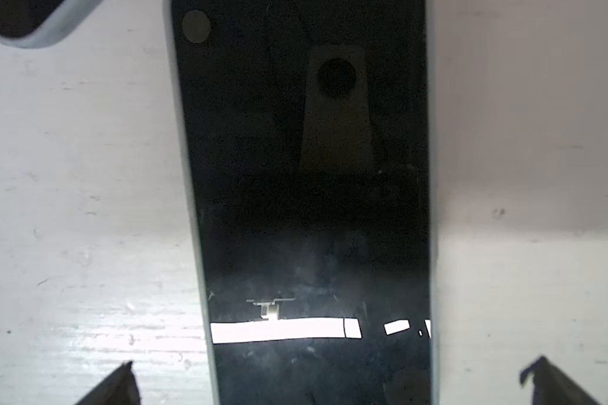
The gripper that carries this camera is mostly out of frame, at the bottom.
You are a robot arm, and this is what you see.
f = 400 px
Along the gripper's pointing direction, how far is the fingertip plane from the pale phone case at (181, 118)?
Approx. 5 centimetres.
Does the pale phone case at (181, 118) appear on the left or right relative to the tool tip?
Left.
